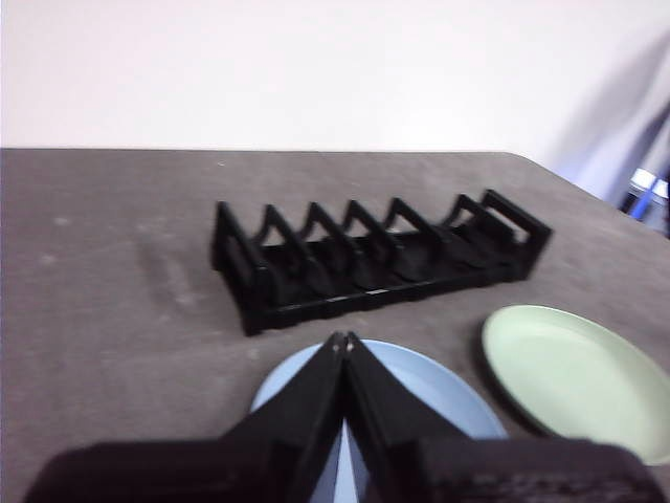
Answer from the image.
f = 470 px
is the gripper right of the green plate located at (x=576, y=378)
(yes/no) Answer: No
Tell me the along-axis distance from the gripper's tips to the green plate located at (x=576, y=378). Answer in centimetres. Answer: 30.2 cm
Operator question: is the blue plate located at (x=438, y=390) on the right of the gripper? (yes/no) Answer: Yes
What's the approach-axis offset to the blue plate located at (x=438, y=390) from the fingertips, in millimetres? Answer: 235 mm
